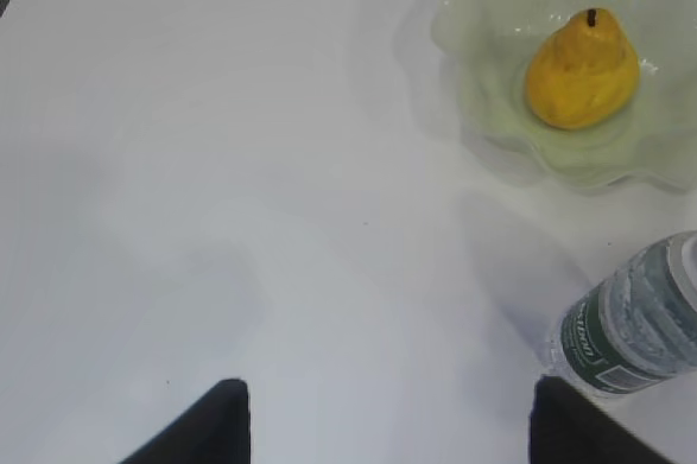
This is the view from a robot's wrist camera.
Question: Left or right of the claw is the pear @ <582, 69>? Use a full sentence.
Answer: With the gripper as reference, the pear @ <582, 69> sits to the right.

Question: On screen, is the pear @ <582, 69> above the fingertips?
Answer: Yep.

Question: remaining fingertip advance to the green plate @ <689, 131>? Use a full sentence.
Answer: Only counting the approach direction, the green plate @ <689, 131> is forward of the fingertip plane by 32.1 centimetres.

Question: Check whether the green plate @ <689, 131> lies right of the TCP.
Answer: Yep

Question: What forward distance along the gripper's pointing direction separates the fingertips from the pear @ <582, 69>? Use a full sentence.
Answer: Along the tool axis, the pear @ <582, 69> sits beyond the tool tip by 29.4 centimetres.

